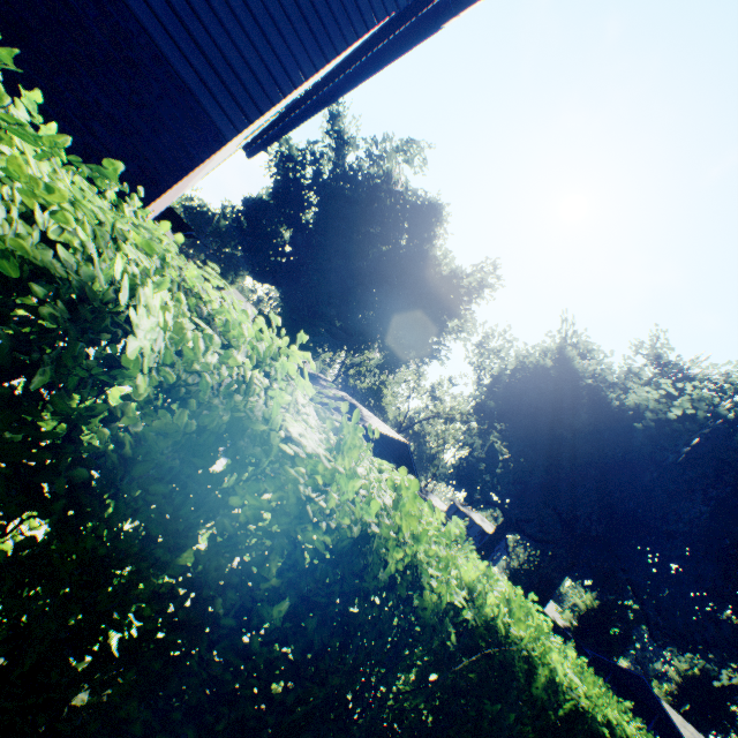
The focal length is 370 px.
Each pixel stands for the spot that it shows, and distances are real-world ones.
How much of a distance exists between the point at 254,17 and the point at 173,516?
472cm

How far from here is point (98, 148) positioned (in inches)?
136

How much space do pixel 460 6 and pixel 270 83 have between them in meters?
2.53

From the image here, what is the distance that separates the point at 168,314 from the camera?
119 cm

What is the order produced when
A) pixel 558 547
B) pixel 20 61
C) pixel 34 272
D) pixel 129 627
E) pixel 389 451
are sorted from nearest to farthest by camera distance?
pixel 34 272, pixel 129 627, pixel 20 61, pixel 558 547, pixel 389 451

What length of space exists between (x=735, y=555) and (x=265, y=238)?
42161 mm

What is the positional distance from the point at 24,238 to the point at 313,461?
1.15 metres

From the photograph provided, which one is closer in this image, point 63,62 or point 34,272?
point 34,272

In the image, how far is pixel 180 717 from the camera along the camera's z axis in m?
1.42

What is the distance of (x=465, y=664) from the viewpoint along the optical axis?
3.13 metres

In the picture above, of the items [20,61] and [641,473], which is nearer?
[20,61]

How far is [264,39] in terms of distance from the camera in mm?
3832

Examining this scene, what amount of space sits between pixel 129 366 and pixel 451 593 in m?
2.21

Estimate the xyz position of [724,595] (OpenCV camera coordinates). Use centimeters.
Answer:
(1925, 1226, 1997)

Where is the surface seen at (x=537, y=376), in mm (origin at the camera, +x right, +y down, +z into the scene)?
(12440, 552, 27172)

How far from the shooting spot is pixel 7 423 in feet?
3.06

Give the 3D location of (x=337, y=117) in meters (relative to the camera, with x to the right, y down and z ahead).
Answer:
(-3.13, -24.90, 36.47)

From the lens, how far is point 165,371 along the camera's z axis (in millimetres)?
1083

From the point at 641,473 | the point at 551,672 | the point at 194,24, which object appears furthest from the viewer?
the point at 641,473

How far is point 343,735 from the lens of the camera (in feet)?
7.52

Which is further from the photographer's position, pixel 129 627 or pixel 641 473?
pixel 641 473

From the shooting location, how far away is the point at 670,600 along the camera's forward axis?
24.2 metres

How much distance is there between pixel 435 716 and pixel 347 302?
36707 mm
